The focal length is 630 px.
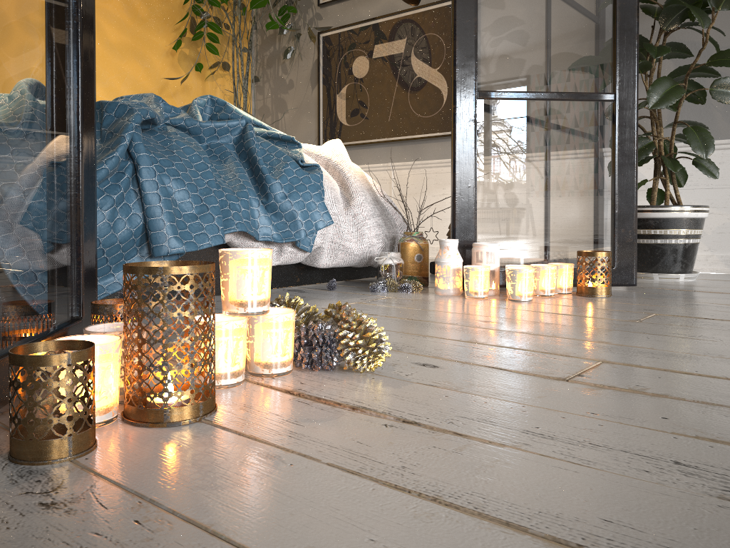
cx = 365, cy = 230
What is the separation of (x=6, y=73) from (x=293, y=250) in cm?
129

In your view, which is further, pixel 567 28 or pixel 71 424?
pixel 567 28

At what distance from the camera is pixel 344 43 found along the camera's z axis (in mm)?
4229

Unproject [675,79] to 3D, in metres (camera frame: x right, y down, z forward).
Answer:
(1.25, -0.61, 2.53)

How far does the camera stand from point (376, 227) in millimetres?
2295

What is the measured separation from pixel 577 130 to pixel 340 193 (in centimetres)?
87

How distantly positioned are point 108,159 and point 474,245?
110cm

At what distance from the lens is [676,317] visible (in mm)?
1557

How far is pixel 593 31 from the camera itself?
7.06 feet

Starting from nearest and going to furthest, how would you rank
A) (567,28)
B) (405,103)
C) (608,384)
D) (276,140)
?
1. (608,384)
2. (567,28)
3. (276,140)
4. (405,103)

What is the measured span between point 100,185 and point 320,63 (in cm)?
302

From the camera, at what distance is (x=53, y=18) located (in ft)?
3.15

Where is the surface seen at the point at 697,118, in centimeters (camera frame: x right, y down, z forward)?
(153, -52, 290)

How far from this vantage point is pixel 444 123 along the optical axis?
147 inches

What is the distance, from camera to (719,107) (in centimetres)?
285

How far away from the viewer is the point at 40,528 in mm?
495

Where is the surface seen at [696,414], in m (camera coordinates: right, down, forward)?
(0.41, 0.23, 0.79)

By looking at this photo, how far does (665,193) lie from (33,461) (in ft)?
8.09

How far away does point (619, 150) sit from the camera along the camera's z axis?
2.15m

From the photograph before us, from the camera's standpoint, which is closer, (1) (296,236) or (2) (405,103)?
(1) (296,236)

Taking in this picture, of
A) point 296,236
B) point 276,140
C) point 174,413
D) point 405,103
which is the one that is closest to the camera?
point 174,413

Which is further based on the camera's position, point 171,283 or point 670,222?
point 670,222

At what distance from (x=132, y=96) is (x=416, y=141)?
2.19 metres
